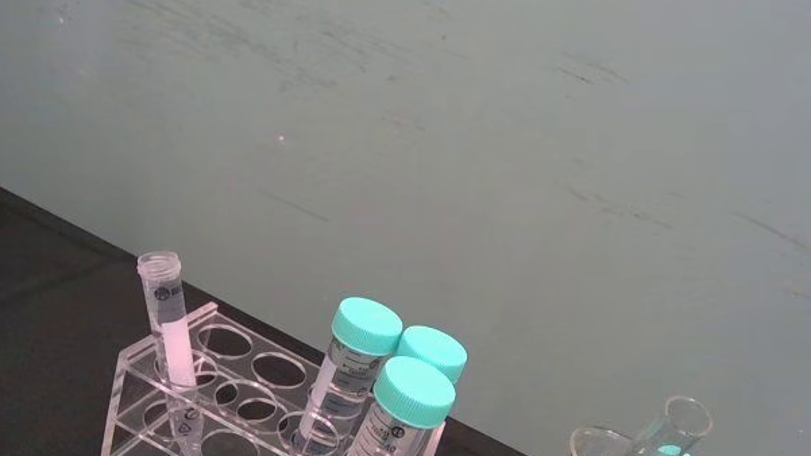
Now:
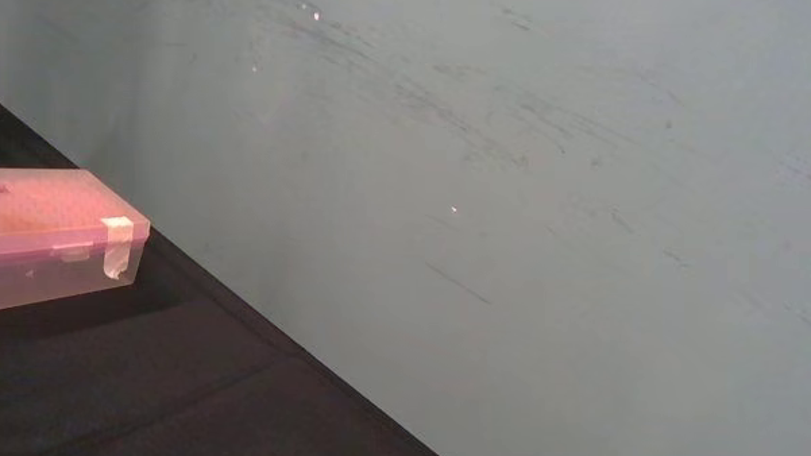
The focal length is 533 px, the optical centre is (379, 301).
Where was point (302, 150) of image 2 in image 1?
[128, 98]
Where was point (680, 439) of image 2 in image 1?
[497, 309]
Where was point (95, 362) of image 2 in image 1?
out of view
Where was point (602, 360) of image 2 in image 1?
[427, 254]
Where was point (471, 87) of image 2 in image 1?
[275, 19]
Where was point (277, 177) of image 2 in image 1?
[107, 129]
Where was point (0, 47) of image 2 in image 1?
out of view
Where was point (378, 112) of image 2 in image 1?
[194, 52]
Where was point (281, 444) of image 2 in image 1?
[110, 325]
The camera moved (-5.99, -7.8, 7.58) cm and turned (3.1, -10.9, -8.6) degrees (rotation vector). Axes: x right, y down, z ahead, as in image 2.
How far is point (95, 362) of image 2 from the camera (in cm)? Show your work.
Same point in image 1: out of view, so can't triangulate
Depth by eye ~ 33.6 cm
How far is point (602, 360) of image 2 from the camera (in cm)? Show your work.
Same point in image 1: (427, 254)
Lens distortion: small
Corrected for the turn = (427, 254) rotated by (-3.1, 10.9, 8.6) degrees = (536, 297)
Disparity in x = 536 - 602 = -66 px
Pixels from centre = 536 - 379 = 157 px
Depth = (focal length * move right - pixels from centre * move ahead) / disparity = (533 * (-5.99) - 157 * 7.58) / (-66) = (-3192.67 - 1190.06) / (-66) = -4382.73 / (-66) = 66.4 cm
